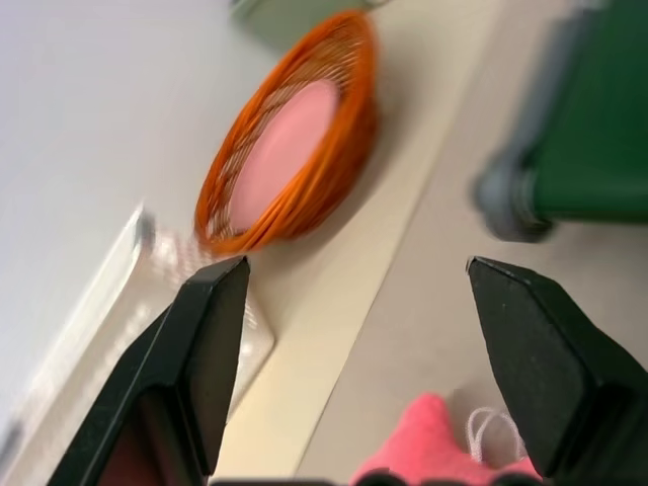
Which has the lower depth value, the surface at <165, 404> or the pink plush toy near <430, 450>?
surface at <165, 404>
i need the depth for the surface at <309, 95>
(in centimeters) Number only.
43.2
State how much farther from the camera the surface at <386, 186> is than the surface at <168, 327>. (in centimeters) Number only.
24.3
